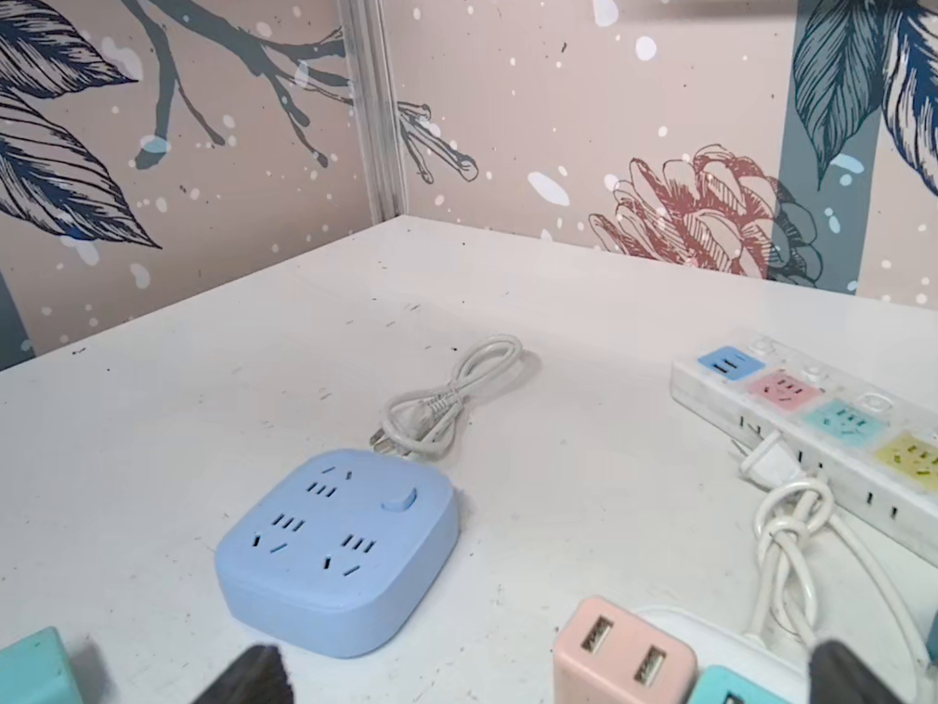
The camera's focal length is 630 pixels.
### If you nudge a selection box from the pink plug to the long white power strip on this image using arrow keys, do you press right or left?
right

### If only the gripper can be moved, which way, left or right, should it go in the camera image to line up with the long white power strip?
right

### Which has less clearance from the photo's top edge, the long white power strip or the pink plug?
the long white power strip

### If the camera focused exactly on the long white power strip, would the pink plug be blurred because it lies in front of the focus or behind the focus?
in front of the focus

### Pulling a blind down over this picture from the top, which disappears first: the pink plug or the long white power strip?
the long white power strip

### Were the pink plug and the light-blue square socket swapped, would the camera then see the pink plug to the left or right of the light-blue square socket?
left

